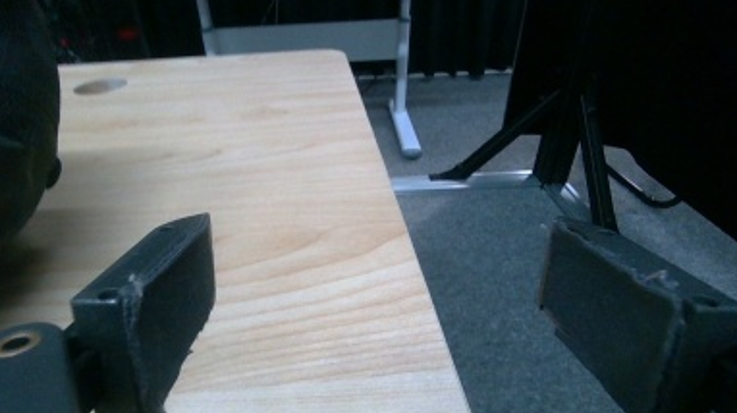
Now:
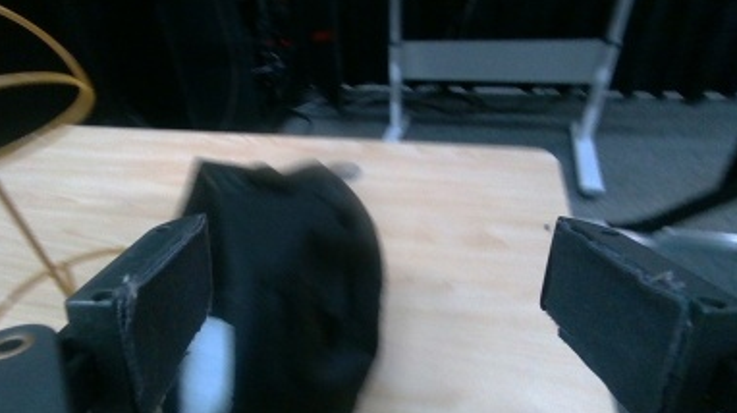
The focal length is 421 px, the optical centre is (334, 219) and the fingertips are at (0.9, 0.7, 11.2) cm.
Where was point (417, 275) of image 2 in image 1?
[183, 149]
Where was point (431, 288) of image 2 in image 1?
[198, 156]
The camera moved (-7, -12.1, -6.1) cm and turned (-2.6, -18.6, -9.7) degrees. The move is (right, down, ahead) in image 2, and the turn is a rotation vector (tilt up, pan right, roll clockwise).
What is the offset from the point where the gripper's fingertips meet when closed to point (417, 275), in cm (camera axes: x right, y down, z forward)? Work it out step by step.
In image 1: (183, 149)
Lens distortion: small
Without the rotation = (183, 149) rotated by (2.6, 18.6, 9.7) degrees = (339, 121)
Parallax in y = 121 - 275 = -154 px
Pixels from centre = 121 - 219 = -98 px
Depth = (focal length * move down - pixels from centre * move ahead) / parallax = (421 * (-12.1) - (-98) * (-6.1)) / (-154) = (-5094.1 - 597.8) / (-154) = -5691.9 / (-154) = 37.0 cm
Right of the camera = (x - centre x) * depth / focal length = (417 - 334) * 37.0 / 421 = 7.3 cm
Down from the camera = (y - centre y) * depth / focal length = (275 - 219) * 37.0 / 421 = 4.9 cm
Offset = (right, down, depth) - fingertips = (7.3, 4.9, 37.0) - (0.9, 0.7, 11.2) = (6.4, 4.2, 25.8) cm
Between the fingers? no
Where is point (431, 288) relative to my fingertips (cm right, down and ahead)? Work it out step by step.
In image 1: (198, 156)
Lens distortion: small
Without the rotation = (198, 156) rotated by (2.6, 18.6, 9.7) degrees = (352, 130)
Parallax in y = 130 - 288 = -158 px
Pixels from centre = 130 - 219 = -89 px
Depth = (focal length * move down - pixels from centre * move ahead) / parallax = (421 * (-12.1) - (-89) * (-6.1)) / (-158) = (-5094.1 - 542.9) / (-158) = -5637 / (-158) = 35.7 cm
Right of the camera = (x - centre x) * depth / focal length = (431 - 334) * 35.7 / 421 = 8.2 cm
Down from the camera = (y - centre y) * depth / focal length = (288 - 219) * 35.7 / 421 = 5.9 cm
Offset = (right, down, depth) - fingertips = (8.2, 5.9, 35.7) - (0.9, 0.7, 11.2) = (7.3, 5.2, 24.5) cm
Between the fingers? no
